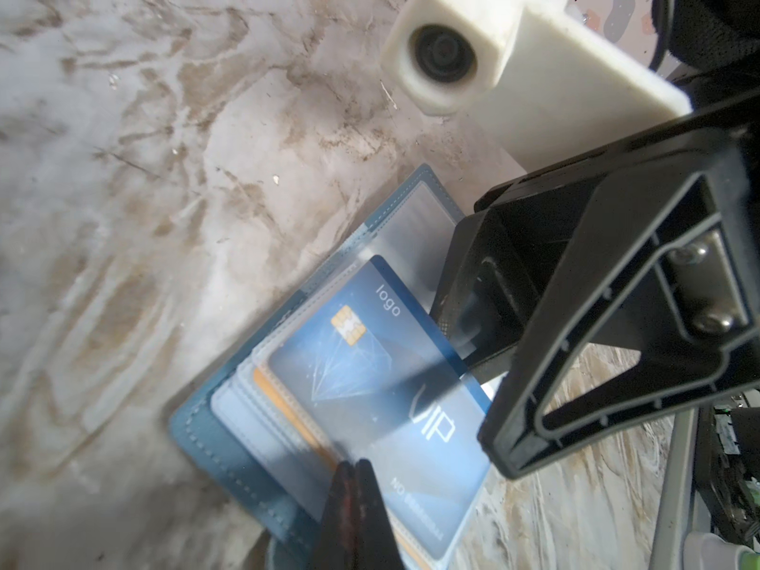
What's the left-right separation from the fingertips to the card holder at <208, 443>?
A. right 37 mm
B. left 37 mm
B

